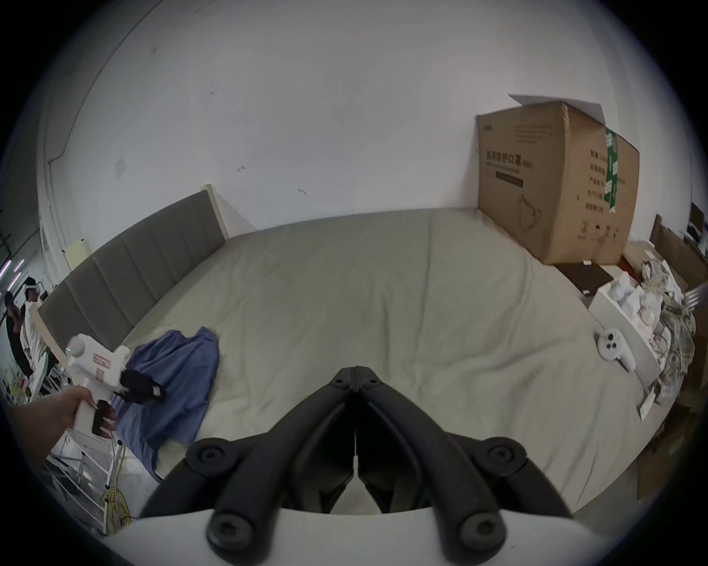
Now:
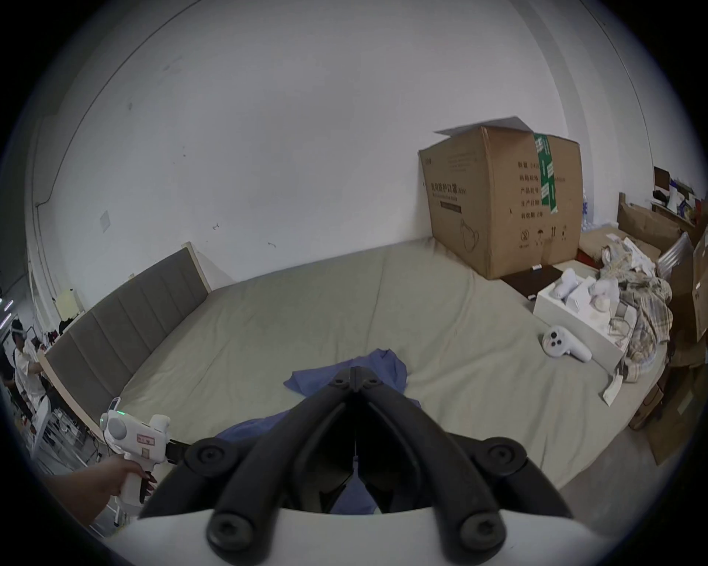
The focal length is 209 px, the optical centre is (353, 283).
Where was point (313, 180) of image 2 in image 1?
[358, 127]
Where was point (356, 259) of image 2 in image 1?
[397, 218]
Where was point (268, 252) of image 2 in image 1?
[297, 200]
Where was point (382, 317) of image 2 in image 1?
[438, 284]
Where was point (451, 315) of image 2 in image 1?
[514, 295]
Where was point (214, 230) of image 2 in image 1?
[239, 173]
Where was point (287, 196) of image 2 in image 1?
[326, 140]
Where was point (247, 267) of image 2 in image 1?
[271, 215]
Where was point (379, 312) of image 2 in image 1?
[433, 278]
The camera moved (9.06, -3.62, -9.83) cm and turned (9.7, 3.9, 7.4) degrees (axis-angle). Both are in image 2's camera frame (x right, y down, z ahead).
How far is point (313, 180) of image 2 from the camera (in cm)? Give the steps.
Same point in image 1: (358, 127)
Lens distortion: too large to triangulate
Estimated depth ≈ 101.5 cm
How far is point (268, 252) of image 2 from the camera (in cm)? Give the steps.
Same point in image 1: (297, 200)
Lens distortion: small
Without the rotation = (297, 200) rotated by (-9.7, -3.9, -7.4) degrees = (277, 246)
Disparity in x = 277 − 268 = 9 px, too small to triangulate
Estimated depth ≈ 118.3 cm
